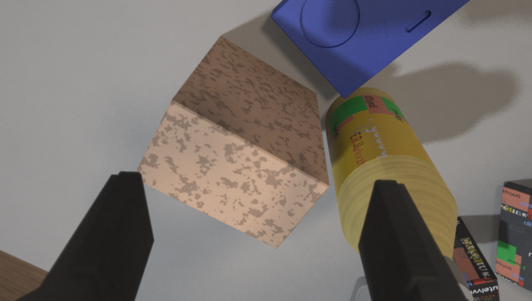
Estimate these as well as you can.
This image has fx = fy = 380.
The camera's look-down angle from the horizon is 61 degrees.
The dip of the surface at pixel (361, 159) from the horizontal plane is 90 degrees.
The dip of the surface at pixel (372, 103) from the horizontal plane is 90 degrees.
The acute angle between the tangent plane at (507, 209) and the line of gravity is 40 degrees.
